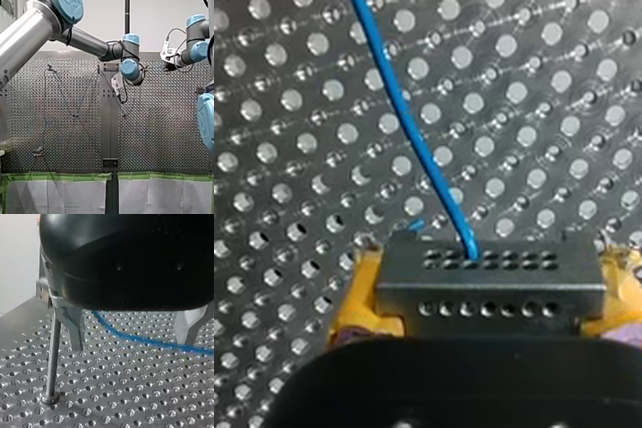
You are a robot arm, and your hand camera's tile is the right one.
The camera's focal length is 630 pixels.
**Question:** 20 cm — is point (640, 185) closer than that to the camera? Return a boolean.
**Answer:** false

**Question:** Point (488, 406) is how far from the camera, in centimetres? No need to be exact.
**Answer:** 8

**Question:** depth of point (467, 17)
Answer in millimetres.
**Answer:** 284

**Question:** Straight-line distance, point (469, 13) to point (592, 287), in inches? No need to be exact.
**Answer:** 8

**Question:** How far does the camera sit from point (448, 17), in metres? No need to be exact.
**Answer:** 0.28

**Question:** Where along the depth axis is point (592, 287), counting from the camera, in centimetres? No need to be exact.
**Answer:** 11

